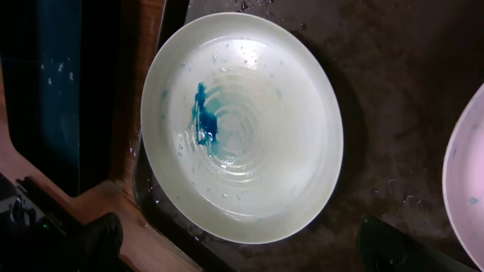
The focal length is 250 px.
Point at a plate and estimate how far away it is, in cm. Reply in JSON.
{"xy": [243, 128], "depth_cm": 20.8}
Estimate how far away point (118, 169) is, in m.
0.32
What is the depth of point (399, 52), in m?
0.15
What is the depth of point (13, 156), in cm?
47.7
